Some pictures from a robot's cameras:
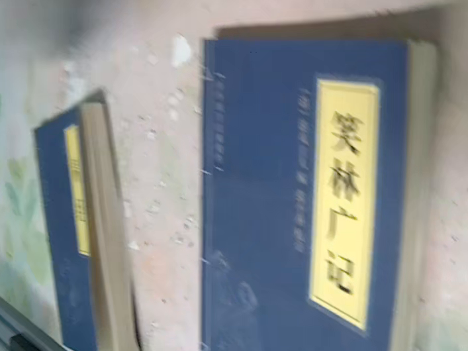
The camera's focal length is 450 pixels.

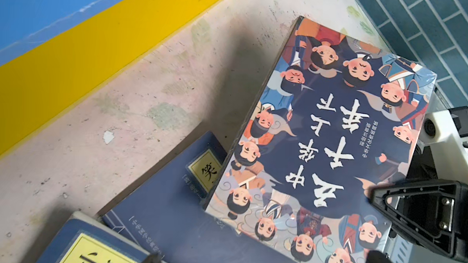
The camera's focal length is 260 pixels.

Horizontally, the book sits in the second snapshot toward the right.
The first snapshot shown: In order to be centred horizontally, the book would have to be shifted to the right.
